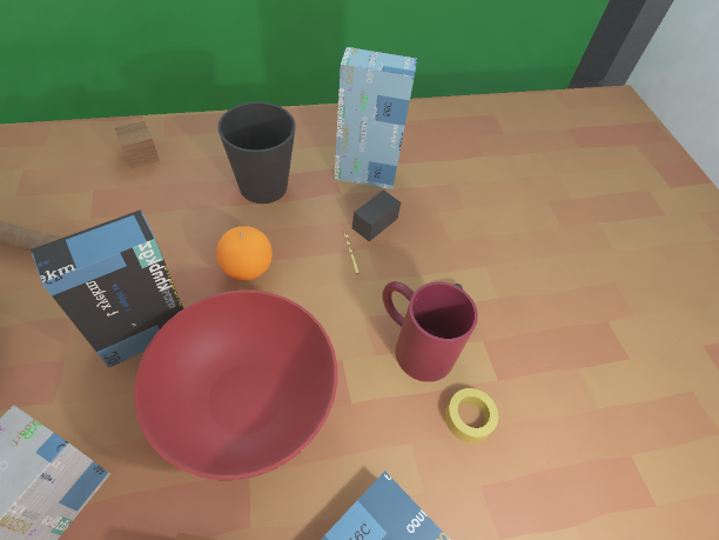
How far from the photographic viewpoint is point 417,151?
0.734m

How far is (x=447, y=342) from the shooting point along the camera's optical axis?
1.478 feet

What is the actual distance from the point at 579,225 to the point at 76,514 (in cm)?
65.6

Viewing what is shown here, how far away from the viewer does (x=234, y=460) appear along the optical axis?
0.447m

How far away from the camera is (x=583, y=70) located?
7.184 feet

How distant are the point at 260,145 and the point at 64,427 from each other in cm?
39.5

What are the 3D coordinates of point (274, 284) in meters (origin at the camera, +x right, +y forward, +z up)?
(-0.100, 0.579, -0.016)

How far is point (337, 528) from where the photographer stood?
1.354 ft

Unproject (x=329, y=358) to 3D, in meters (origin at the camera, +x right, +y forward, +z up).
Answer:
(-0.029, 0.474, -0.085)

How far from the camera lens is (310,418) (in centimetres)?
46.7

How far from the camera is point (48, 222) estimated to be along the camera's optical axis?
60.3 cm

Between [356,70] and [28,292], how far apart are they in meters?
0.442

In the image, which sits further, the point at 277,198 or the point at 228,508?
the point at 277,198

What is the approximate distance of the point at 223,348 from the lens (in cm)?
51.4

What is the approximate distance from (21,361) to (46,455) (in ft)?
0.606

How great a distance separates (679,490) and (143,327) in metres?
0.545

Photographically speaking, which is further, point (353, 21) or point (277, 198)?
point (353, 21)

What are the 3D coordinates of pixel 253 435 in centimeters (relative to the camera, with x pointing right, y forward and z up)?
(-10.2, 47.3, -15.9)

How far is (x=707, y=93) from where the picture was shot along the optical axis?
0.736 meters

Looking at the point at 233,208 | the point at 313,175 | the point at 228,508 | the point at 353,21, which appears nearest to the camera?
the point at 228,508

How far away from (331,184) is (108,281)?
0.343 metres

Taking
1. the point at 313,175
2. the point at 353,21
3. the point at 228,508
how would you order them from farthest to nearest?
the point at 353,21, the point at 313,175, the point at 228,508
